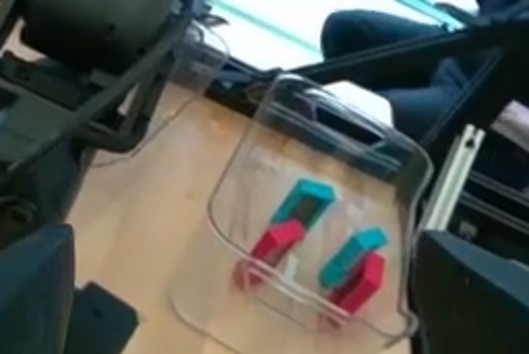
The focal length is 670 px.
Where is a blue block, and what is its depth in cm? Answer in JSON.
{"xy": [368, 239], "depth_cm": 57.7}
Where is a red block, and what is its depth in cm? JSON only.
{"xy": [286, 234], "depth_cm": 58.7}
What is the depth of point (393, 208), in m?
0.736
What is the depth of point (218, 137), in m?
0.709
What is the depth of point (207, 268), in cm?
57.2
